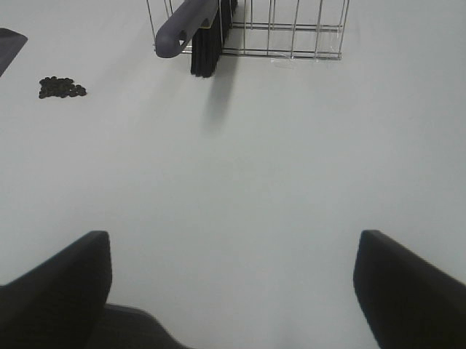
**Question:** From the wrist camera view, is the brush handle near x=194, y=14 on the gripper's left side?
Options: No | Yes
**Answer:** Yes

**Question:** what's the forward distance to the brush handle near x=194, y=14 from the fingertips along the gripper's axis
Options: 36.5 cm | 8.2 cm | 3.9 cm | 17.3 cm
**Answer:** 36.5 cm

